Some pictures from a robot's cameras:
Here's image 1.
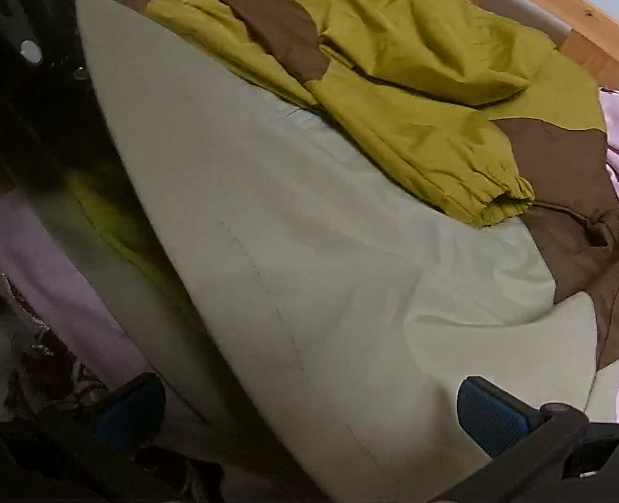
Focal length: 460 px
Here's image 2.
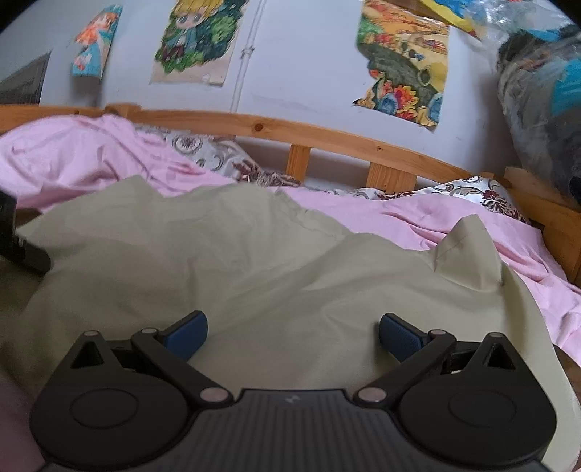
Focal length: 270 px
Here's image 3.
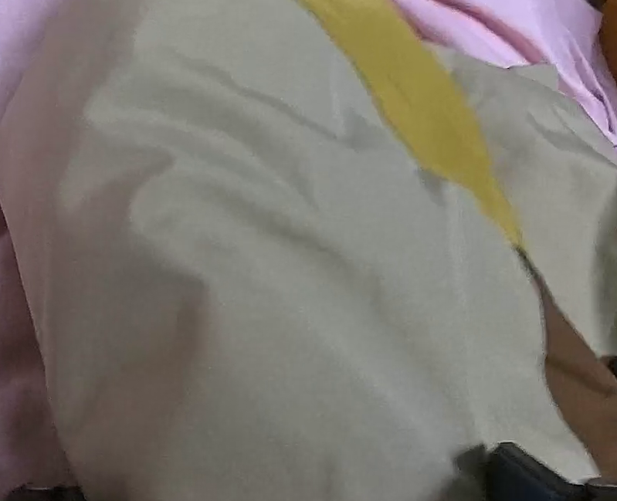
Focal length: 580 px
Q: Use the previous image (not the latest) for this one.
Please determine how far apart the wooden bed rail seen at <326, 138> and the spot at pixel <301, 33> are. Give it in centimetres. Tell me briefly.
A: Just about 33 centimetres.
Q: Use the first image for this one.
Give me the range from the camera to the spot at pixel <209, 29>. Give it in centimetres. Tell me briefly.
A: 32 centimetres from the camera.
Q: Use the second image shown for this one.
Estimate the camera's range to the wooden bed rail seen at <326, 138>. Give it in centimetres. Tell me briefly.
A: Around 58 centimetres.
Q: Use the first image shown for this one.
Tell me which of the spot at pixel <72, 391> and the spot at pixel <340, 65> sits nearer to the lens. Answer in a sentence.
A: I'd say the spot at pixel <72, 391>.
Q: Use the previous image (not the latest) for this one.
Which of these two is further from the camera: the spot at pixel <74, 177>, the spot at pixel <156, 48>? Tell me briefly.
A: Probably the spot at pixel <156, 48>.
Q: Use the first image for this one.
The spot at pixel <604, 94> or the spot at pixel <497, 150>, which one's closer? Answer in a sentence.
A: Pretty sure it's the spot at pixel <497, 150>.
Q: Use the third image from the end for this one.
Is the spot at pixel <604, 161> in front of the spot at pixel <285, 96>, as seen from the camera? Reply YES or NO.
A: NO.
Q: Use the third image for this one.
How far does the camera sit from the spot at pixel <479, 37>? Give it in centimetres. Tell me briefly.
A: 34 centimetres, roughly.
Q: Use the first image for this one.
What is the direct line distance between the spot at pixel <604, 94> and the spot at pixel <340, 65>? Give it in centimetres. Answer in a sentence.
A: My estimate is 40 centimetres.
